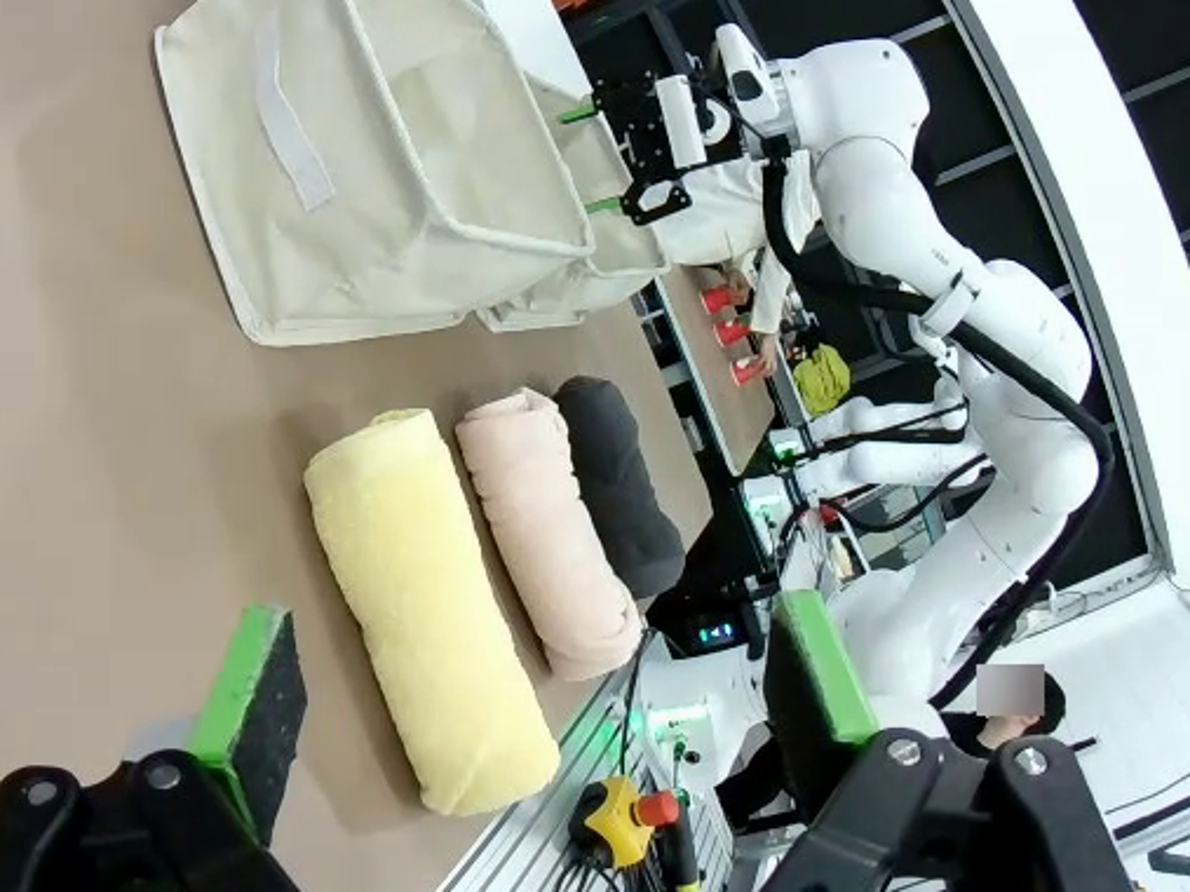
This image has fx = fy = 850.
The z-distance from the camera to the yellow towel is 42.3 cm.
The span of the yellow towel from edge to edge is 7.3 cm.
